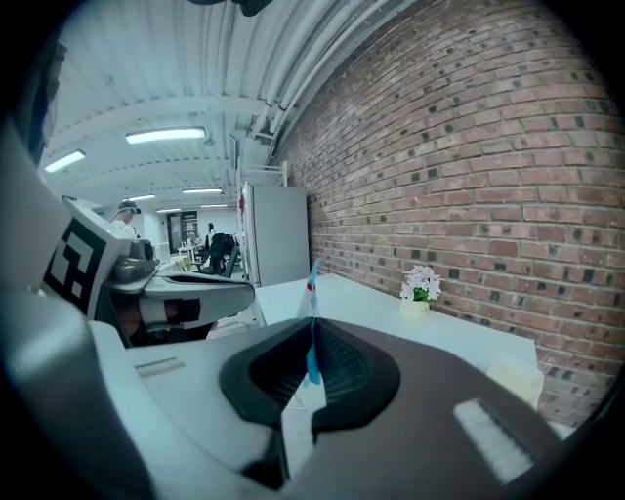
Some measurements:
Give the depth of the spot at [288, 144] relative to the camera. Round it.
1.8 meters
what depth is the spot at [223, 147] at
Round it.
2.3 meters
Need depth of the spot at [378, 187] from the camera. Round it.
0.7 meters
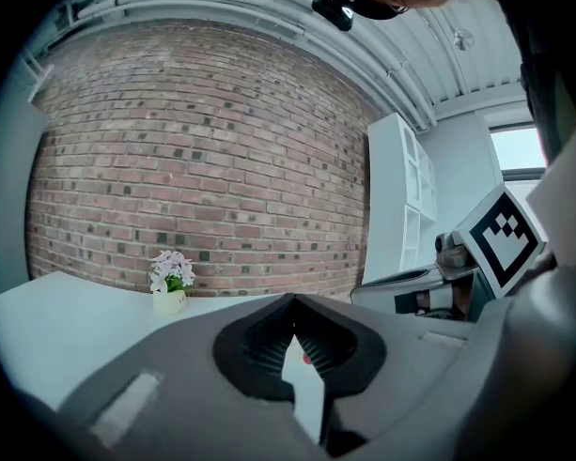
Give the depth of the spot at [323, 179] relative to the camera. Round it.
0.8 meters
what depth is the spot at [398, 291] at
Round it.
0.1 meters
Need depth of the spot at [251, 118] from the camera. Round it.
0.6 meters
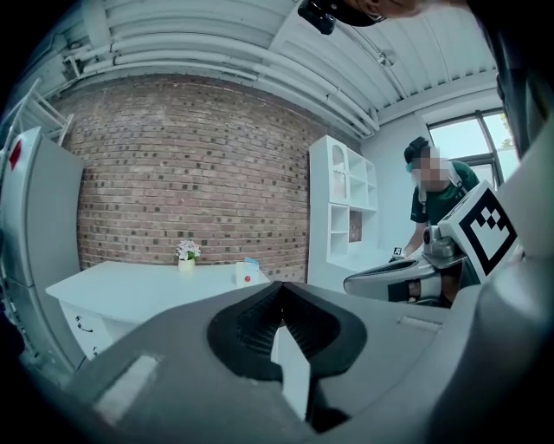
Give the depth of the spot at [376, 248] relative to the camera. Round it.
1.5 meters
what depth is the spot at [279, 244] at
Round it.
1.2 meters
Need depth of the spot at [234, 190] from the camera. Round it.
1.0 meters
